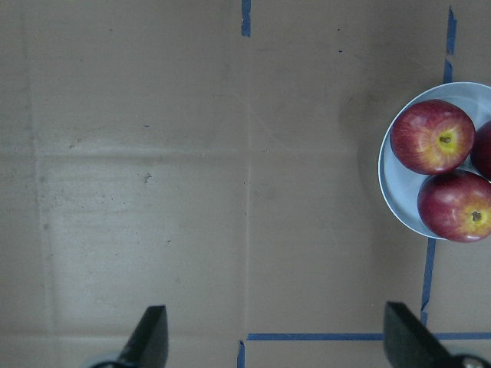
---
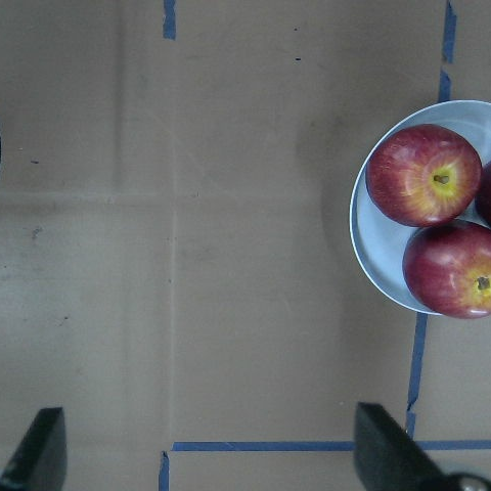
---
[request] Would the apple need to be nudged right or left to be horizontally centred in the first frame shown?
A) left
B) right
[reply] A) left
